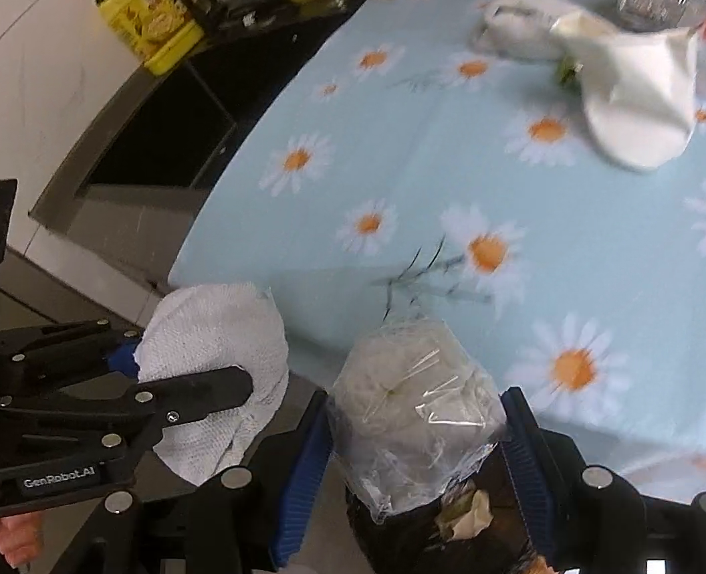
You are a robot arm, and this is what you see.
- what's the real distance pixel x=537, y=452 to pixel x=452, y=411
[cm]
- 2.2 centimetres
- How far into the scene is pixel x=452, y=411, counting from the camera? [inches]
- 3.6 inches
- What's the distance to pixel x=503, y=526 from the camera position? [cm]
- 46.8 centimetres
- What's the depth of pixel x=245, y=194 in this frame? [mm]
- 314 millimetres
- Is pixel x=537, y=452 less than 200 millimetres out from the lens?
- yes
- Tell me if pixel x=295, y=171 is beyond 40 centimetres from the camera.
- no
